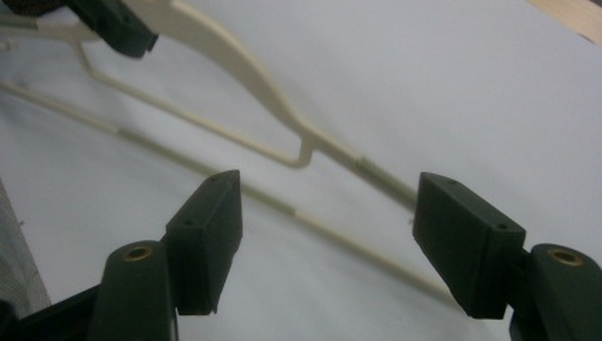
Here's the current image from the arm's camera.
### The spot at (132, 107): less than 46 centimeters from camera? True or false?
true

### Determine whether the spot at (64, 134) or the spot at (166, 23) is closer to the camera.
the spot at (166, 23)

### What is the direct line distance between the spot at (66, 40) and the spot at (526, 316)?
about 38.6 centimeters

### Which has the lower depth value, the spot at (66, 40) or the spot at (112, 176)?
the spot at (112, 176)

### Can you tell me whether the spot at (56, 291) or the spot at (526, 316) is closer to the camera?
the spot at (526, 316)

